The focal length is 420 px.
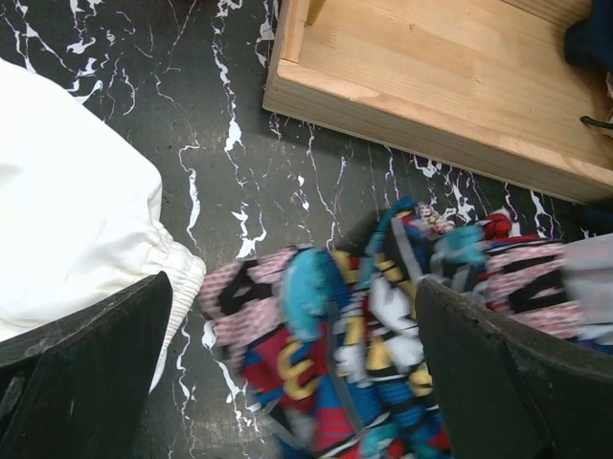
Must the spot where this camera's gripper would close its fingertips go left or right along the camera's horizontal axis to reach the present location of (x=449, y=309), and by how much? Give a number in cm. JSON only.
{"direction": "right", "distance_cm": 4.6}

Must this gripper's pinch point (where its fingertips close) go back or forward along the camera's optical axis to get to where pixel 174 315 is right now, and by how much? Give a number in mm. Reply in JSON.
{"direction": "forward", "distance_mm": 126}

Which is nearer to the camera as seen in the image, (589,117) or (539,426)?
(539,426)

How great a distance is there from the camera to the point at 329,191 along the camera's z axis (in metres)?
0.364

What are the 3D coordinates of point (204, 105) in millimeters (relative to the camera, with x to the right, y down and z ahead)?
(-85, -103, 343)

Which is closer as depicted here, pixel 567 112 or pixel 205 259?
pixel 205 259

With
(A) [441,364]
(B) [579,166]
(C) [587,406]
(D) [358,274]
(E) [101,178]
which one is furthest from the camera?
(B) [579,166]

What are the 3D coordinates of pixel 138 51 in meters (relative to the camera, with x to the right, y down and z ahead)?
(-0.137, -0.146, 0.334)

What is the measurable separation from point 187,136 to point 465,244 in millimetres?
226

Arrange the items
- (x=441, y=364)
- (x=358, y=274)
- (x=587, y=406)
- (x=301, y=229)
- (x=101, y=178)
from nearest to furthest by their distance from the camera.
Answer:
1. (x=587, y=406)
2. (x=441, y=364)
3. (x=101, y=178)
4. (x=358, y=274)
5. (x=301, y=229)

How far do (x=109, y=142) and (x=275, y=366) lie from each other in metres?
0.198

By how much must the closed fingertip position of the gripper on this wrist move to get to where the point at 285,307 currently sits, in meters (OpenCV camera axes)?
(-0.009, 0.036, 0.145)

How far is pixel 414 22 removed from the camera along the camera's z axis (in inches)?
16.89

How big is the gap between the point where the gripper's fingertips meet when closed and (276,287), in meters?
0.155

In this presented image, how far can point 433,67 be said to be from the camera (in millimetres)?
426

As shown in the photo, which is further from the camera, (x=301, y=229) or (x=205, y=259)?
(x=301, y=229)

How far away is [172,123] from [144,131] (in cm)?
2.3

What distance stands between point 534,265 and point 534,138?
264 millimetres

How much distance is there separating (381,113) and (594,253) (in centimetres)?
18.4

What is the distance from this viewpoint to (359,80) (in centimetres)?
39.2

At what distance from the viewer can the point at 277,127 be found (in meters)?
0.361

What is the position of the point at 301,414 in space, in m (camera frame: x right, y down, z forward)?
(-0.004, 0.128, 0.284)

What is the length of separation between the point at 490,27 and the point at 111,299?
502mm

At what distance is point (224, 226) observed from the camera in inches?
12.90

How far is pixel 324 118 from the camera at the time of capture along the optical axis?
360 mm

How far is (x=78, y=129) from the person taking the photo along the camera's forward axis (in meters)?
0.283

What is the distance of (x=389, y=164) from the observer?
0.391 metres
